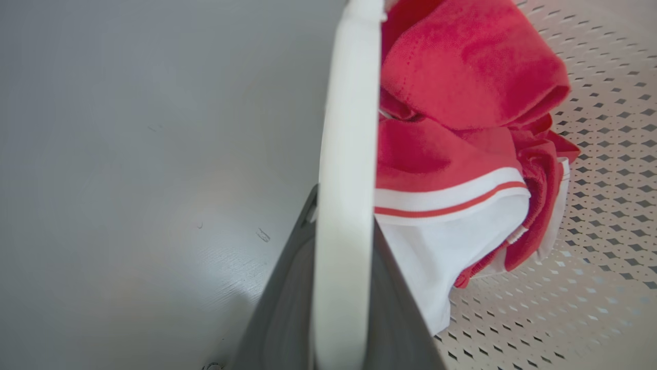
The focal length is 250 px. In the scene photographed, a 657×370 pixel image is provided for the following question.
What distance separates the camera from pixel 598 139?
0.22 meters

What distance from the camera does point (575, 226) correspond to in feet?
0.78

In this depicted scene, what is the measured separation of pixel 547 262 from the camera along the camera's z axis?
0.23 meters

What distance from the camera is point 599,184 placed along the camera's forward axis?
22.0cm

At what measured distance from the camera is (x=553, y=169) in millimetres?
170

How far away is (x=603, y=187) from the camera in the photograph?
218 millimetres

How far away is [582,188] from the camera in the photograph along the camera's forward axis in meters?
0.23

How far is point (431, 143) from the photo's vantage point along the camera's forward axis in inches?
5.05

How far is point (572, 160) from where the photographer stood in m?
0.23
